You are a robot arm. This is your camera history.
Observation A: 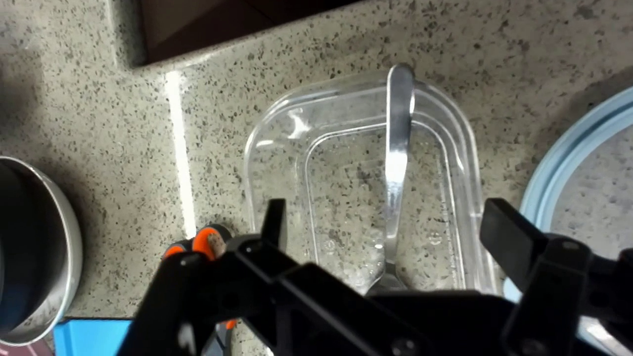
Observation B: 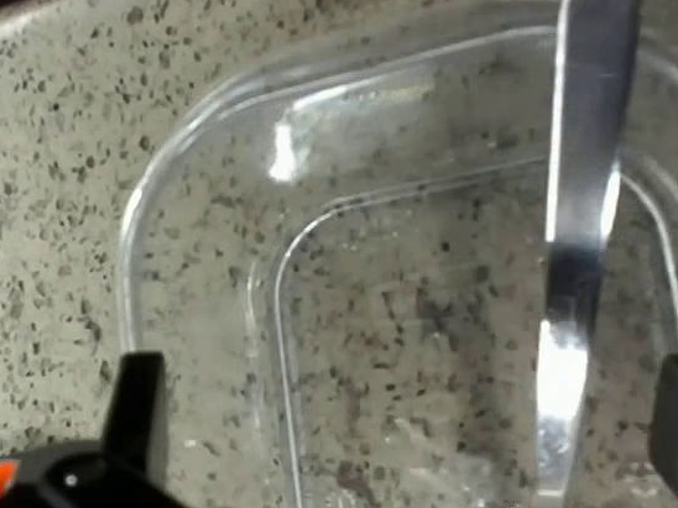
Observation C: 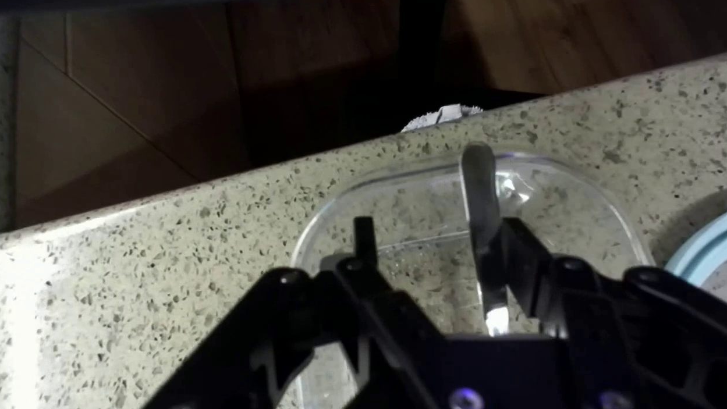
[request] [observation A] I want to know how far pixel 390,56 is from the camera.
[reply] 24 centimeters
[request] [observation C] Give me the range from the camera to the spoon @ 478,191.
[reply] 16 centimeters
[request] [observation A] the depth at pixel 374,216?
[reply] 25 centimeters
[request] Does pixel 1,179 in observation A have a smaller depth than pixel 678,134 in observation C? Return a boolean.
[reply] False
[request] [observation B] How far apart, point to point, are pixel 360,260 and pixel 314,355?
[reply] 3 centimeters
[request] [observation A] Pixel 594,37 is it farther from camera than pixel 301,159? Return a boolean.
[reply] False
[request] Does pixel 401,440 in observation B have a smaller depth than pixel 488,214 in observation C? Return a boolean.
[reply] False
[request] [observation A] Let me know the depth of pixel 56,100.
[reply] 36 centimeters
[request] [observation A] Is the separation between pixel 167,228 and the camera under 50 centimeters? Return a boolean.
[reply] True
